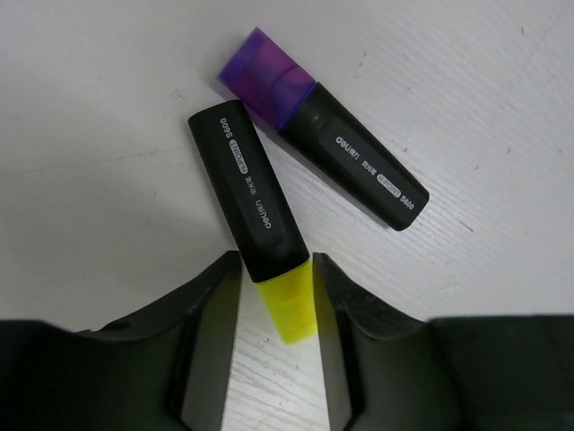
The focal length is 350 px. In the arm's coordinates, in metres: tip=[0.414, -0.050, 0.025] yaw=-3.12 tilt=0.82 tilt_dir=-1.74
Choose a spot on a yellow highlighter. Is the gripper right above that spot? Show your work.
Yellow highlighter: pixel (252, 199)
Going straight down, the gripper lands at: (275, 258)
Error right in the picture ≈ -0.009 m
Error up in the picture ≈ 0.025 m
Picture right, in the arm's axes = (cos(yaw), sin(yaw)) = (cos(-3.12), sin(-3.12)) = (-1.000, -0.022)
Picture up, in the arm's axes = (-sin(yaw), cos(yaw)) = (0.022, -1.000)
Move = error right · picture right + error up · picture up = -0.009 · (-1.000, -0.022) + 0.025 · (0.022, -1.000) = (0.010, -0.025) m
New position = tip + move = (0.414, -0.050) + (0.010, -0.025) = (0.424, -0.075) m
Length of the move = √(0.010² + (-0.025)²) = 0.027 m
Lined up (within 0.02 m)? 0.027 ≥ 0.02, so no
